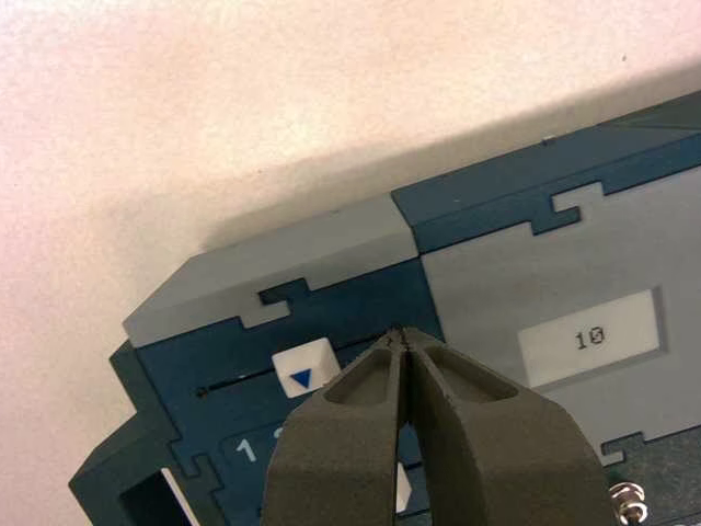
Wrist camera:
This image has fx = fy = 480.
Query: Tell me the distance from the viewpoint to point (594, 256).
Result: The depth is 6.0 in.
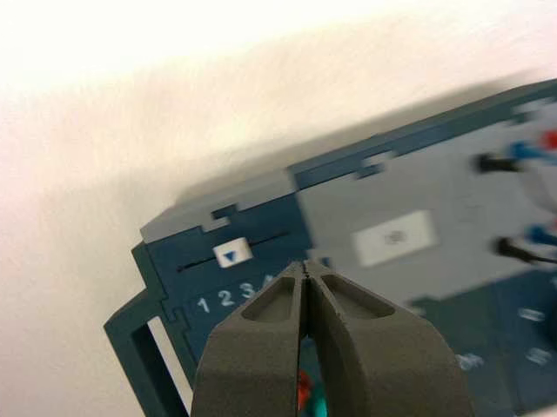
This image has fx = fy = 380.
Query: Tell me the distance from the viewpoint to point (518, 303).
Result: The depth is 9.8 in.
